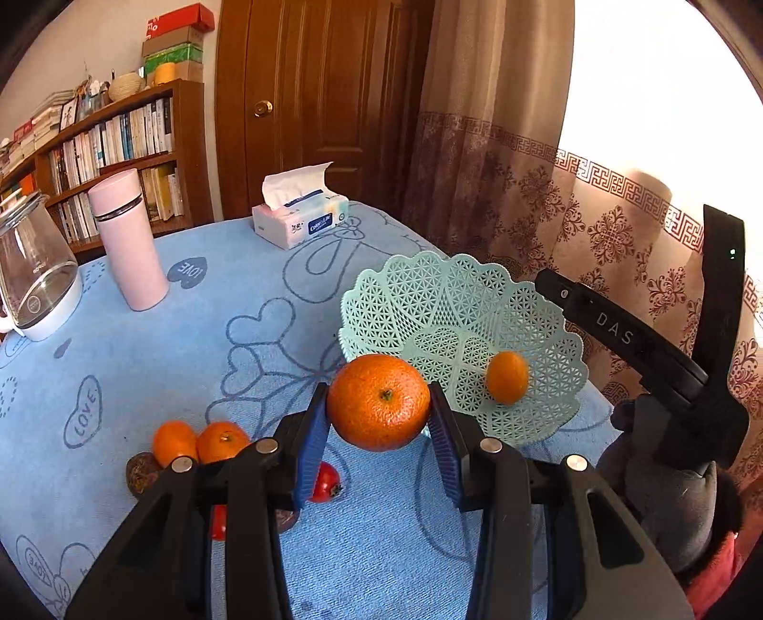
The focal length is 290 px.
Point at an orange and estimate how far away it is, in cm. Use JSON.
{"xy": [377, 403], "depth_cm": 9.7}
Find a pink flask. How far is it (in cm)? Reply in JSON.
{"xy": [139, 248], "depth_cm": 24.0}
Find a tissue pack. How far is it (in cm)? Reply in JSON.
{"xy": [303, 218], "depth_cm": 38.6}
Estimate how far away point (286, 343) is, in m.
0.264
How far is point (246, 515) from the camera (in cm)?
5.0
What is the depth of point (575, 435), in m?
0.204
